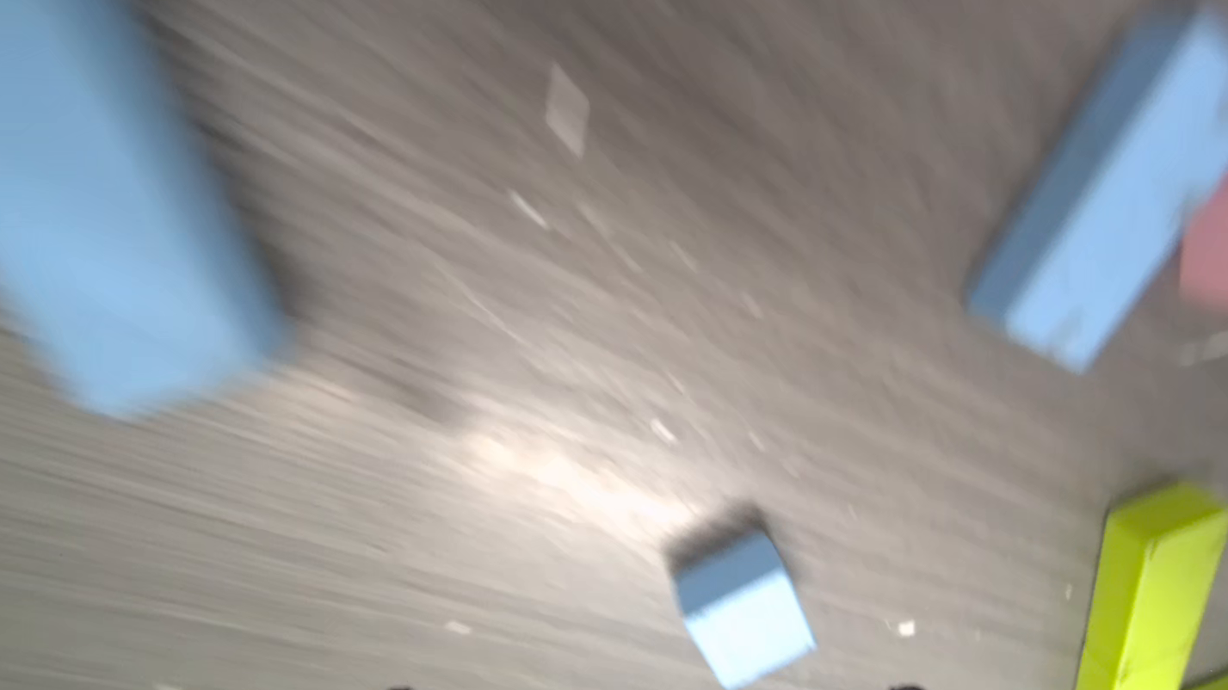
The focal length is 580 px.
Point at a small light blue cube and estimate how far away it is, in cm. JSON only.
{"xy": [743, 596], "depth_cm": 14.3}
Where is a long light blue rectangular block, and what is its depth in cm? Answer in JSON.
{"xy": [27, 143], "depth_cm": 7.9}
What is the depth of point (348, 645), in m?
0.14
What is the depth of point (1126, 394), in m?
0.16
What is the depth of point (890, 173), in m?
0.12
